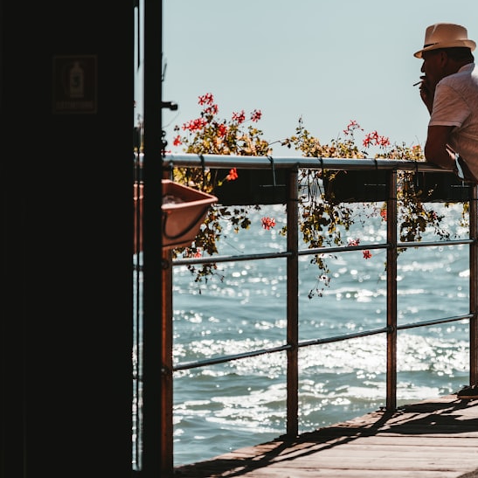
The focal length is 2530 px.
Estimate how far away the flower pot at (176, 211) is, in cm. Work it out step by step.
Edges: (134, 200), (217, 200)
Real size ≈ 21.0 cm
Size in pixels = 217 - 134 = 83 px
Distance from the camera = focal length × real size / size in pixels = 2530 × 21.0 / 83 = 640.1 cm
